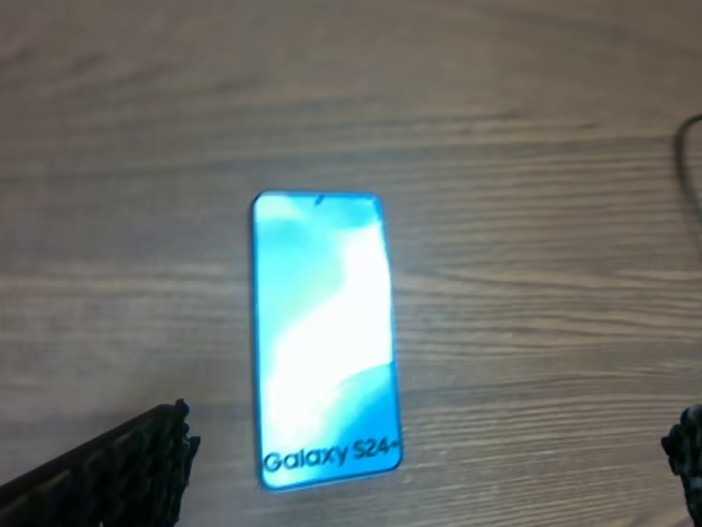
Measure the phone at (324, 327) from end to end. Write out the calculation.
Real span ≈ 15.7 cm
Edges: (319, 193), (331, 481)
Span in pixels = √((331 − 319)² + (481 − 193)²) = 288 px
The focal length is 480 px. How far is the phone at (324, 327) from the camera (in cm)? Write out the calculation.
Depth = focal length × real span ÷ span in pixels = 480 × 15.7 ÷ 288 = 26.2 cm
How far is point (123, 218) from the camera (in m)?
0.247
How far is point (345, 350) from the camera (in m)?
0.261
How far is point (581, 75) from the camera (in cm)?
38.1
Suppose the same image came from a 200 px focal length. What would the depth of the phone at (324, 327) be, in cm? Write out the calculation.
Depth = focal length × real span ÷ span in pixels = 200 × 15.7 ÷ 288 = 10.9 cm
